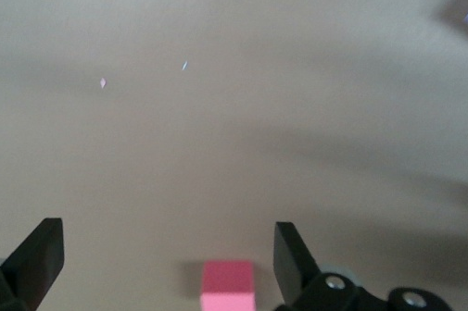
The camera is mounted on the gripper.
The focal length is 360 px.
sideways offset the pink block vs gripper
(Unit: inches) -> right: 2.0 in
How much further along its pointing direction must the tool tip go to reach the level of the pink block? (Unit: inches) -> approximately 9.2 in
